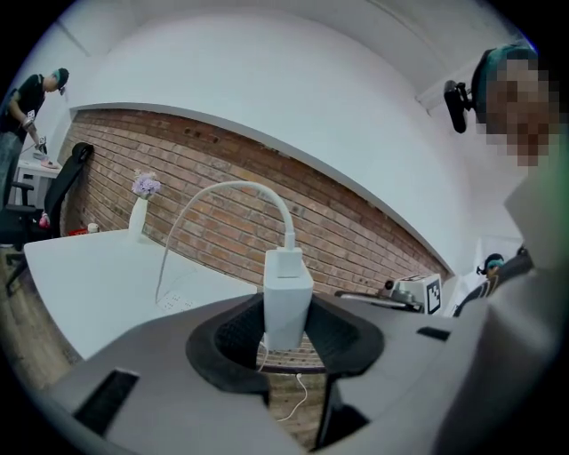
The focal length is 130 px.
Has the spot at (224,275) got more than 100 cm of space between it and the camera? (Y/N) N
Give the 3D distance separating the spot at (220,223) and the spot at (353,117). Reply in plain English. Looks like 91.5 cm.
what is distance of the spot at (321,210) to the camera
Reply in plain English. Maybe 72.2 cm.
